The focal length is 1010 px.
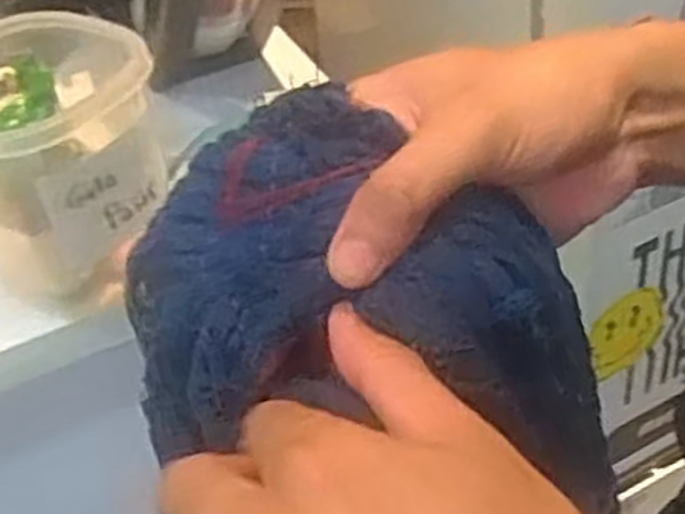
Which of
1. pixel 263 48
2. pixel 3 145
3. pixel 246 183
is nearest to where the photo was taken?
pixel 246 183

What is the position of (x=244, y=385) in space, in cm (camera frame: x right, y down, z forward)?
(-2.7, 3.6, 29.2)

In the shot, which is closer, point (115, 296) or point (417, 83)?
point (417, 83)

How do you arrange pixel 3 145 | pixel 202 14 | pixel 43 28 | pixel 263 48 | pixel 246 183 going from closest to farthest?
pixel 246 183
pixel 3 145
pixel 43 28
pixel 202 14
pixel 263 48

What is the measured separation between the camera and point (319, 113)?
31.3 cm

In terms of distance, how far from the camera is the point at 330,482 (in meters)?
0.226

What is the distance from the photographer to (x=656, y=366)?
1.131 meters

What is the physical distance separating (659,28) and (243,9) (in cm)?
54.1

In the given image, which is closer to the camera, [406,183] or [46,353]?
[406,183]

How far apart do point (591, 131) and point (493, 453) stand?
0.114 m

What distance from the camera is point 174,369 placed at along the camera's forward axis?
297 mm

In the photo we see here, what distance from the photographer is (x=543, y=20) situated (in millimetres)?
787

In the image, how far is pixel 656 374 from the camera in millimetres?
1129

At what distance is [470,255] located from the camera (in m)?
0.290

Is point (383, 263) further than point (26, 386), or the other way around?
point (26, 386)

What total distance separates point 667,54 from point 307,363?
6.09 inches

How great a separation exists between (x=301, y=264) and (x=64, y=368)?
18.86 inches

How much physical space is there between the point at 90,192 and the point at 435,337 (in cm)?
41.9

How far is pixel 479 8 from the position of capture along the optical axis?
102.3 cm

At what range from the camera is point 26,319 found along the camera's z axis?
71.0 cm

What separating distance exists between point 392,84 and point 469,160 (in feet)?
0.161

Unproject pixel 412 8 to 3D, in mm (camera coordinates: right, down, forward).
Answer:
(76, -271, 1090)

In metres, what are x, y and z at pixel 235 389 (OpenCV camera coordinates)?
(-0.030, 0.037, 0.291)
